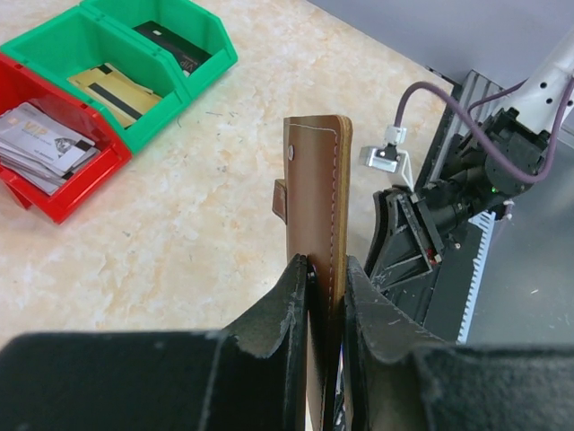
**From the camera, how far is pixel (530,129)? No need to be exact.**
410 millimeters, roughly.

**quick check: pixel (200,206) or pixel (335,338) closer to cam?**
Pixel (335,338) is the nearer one.

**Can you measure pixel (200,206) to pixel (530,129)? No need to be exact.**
Somewhere around 415 millimeters.

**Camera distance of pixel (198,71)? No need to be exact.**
Around 573 millimeters.

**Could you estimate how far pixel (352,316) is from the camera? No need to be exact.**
Approximately 92 millimeters.

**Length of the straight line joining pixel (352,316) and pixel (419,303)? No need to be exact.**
They're about 470 millimeters apart.

